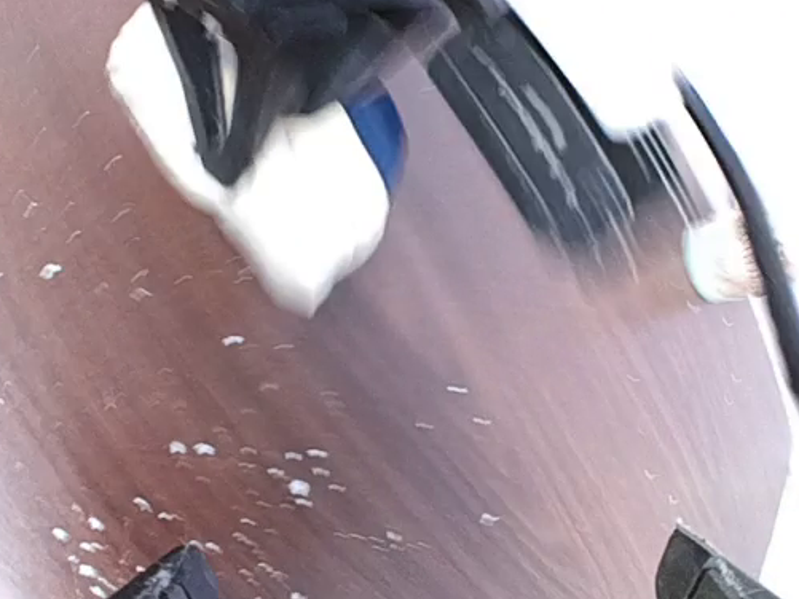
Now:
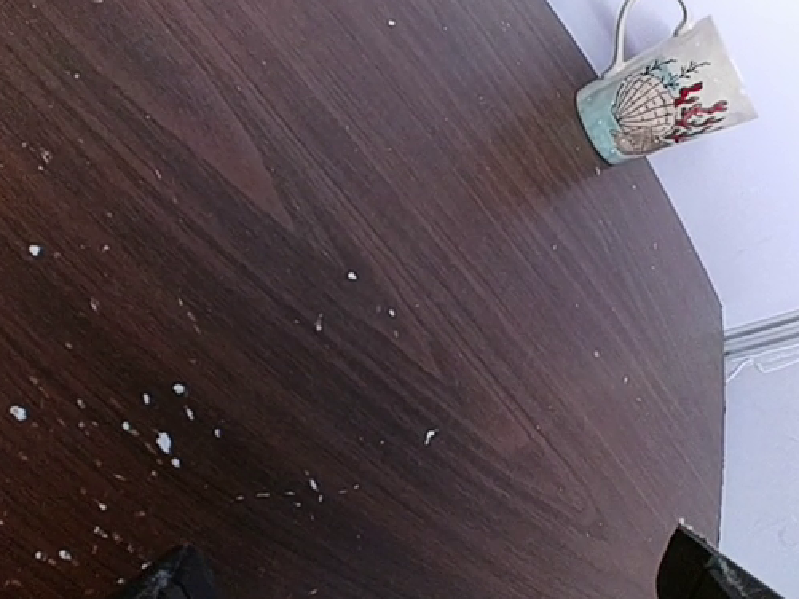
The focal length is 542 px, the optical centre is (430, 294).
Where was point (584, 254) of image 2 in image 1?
[659, 386]
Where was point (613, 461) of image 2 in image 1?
[640, 568]
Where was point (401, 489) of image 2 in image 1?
[454, 552]
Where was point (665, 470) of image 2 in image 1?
hidden
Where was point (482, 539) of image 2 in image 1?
out of view
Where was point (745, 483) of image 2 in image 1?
out of view
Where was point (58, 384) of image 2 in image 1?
[233, 433]
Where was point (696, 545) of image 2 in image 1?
on the gripper
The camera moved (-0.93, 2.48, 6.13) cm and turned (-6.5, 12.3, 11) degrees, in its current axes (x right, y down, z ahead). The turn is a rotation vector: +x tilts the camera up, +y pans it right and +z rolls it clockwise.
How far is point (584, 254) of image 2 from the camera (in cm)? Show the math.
Same point in image 1: (659, 386)
Lens distortion: too large to triangulate
Depth ≈ 34.8 cm
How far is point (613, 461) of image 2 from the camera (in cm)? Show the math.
Same point in image 1: (640, 568)
Lens distortion: too large to triangulate
Depth ≈ 30.5 cm
